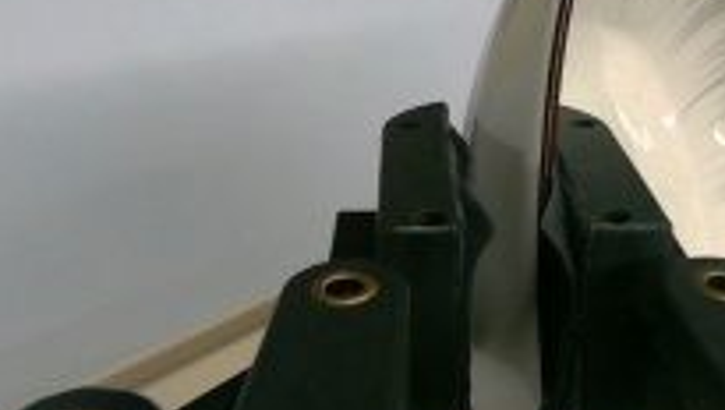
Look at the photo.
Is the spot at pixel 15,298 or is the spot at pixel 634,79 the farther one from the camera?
The spot at pixel 15,298.
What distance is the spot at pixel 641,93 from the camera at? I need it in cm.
18.5 cm.
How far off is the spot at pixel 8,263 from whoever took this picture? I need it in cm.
22.3 cm.
